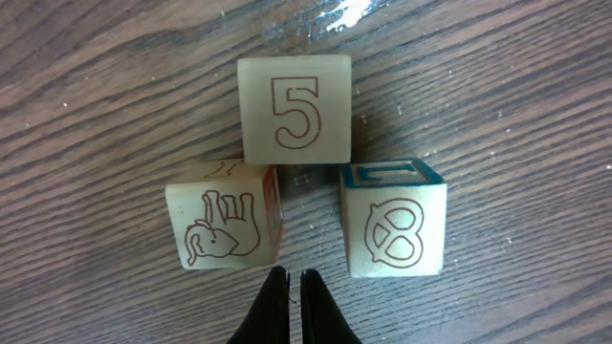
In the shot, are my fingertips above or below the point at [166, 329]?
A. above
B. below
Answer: A
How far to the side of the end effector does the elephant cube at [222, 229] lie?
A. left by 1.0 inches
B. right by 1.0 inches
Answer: A
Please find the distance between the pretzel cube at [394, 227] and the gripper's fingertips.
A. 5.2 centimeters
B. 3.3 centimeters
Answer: B
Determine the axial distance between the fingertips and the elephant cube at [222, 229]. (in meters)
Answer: 0.007 meters
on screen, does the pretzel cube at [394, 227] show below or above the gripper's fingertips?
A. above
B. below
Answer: A
